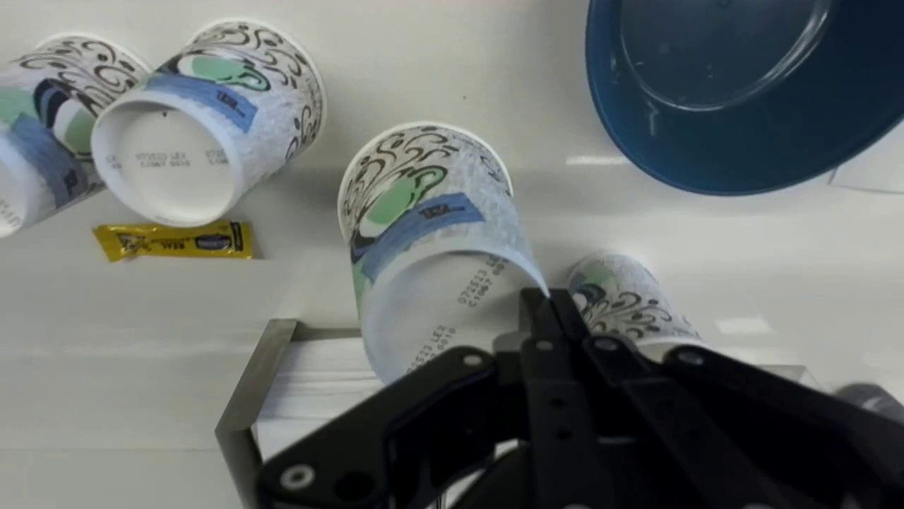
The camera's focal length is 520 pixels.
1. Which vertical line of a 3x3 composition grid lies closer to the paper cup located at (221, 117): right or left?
Left
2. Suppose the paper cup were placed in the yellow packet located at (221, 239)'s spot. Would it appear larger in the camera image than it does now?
No
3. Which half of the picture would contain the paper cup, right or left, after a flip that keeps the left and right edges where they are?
Left
